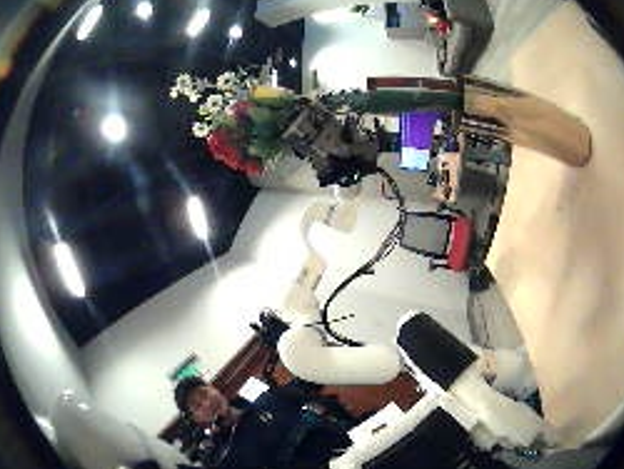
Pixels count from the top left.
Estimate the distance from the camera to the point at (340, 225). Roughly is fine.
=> ~52 centimetres
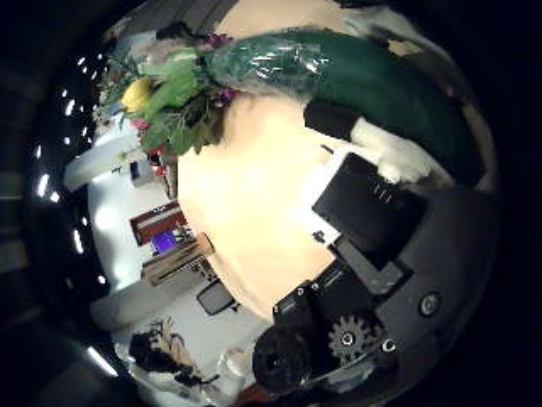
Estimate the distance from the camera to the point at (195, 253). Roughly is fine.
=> ~42 centimetres
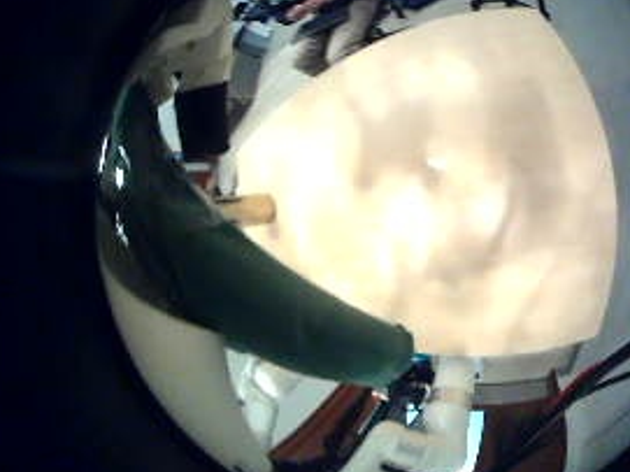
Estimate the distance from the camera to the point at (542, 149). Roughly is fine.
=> ~8 centimetres
